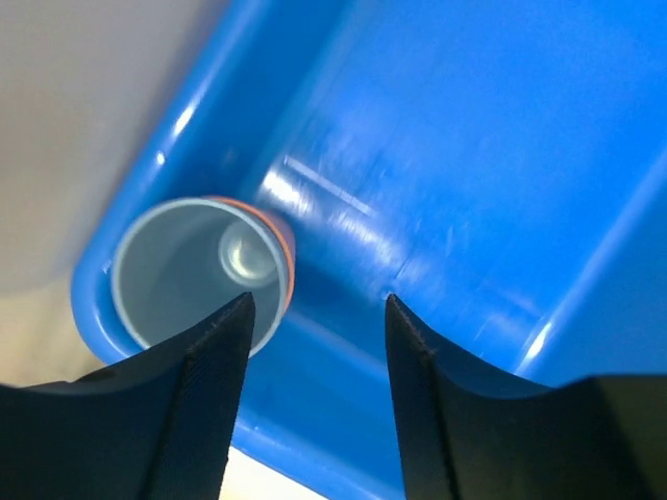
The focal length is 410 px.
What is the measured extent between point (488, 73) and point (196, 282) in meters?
0.29

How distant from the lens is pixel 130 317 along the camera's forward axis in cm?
21.3

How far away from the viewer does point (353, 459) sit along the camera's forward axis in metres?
0.24

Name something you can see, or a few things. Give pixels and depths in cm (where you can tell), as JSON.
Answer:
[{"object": "blue cup", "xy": [193, 272], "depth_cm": 27.6}, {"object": "pink cup", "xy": [282, 250]}]

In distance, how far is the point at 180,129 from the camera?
0.695ft

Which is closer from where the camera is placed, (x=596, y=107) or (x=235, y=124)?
(x=235, y=124)

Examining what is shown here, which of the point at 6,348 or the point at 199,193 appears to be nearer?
the point at 199,193

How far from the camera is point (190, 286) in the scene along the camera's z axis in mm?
270

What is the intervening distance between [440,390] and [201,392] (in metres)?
0.05

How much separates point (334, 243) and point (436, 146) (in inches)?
4.83

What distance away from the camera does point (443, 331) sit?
37.6cm

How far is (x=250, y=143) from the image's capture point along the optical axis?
12.14 inches

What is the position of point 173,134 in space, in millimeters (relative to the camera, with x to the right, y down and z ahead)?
(-83, -62, 212)

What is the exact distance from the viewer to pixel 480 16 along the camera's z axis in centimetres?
34.2

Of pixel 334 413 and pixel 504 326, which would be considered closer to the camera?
pixel 334 413

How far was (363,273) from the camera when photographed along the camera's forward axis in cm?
36.8

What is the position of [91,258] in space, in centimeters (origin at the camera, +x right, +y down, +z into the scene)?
(-12.9, 0.3, 21.7)

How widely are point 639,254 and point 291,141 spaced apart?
0.31 metres
